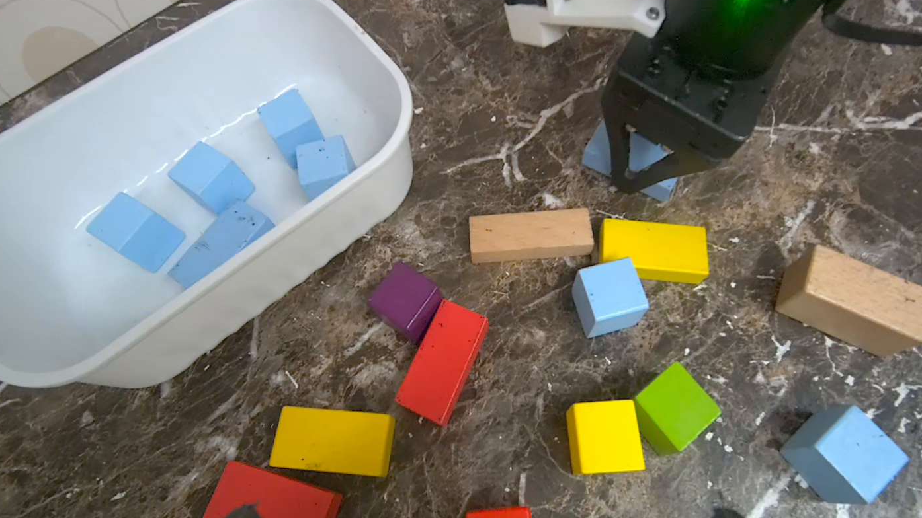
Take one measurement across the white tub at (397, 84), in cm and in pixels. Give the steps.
Physical span ≈ 16.8 cm
Edge pixels: (104, 72), (249, 320)
Span in pixels = √((249 - 104)² + (320 - 72)²) = 287 px
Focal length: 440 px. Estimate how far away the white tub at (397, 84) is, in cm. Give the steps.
Depth = focal length × physical span / span in pixels = 440 × 16.8 / 287 = 25.8 cm
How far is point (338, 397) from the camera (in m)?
0.26
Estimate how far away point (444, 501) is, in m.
0.23
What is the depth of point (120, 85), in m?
0.27
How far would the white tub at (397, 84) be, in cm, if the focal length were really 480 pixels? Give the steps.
Depth = focal length × physical span / span in pixels = 480 × 16.8 / 287 = 28.1 cm
